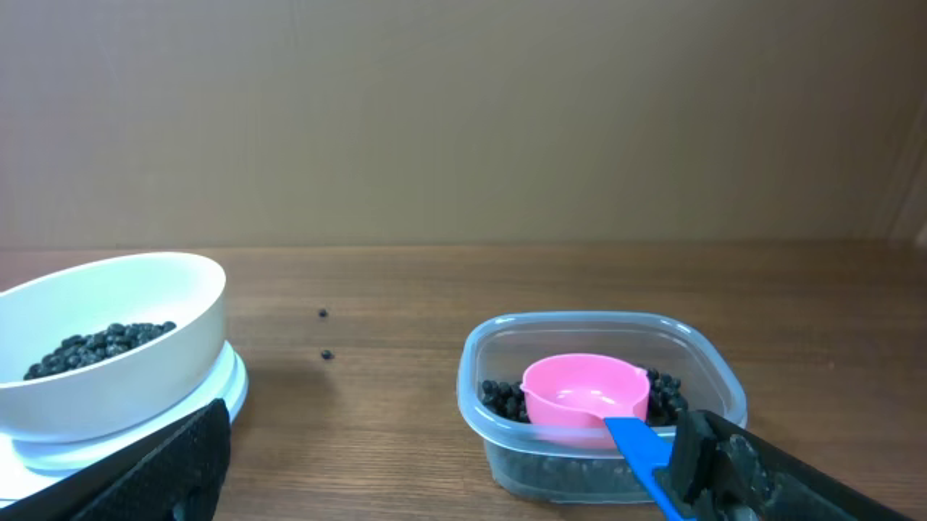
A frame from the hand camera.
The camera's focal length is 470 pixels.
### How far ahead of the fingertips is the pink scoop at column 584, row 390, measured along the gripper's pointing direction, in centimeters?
16.3

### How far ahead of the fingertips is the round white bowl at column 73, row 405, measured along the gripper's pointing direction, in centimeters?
12.8

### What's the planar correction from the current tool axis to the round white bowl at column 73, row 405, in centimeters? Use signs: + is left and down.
(21.5, 11.1)

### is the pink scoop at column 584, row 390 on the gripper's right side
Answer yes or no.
Yes

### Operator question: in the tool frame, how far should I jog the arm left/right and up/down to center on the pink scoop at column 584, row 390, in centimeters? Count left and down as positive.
(-7.8, 12.6)

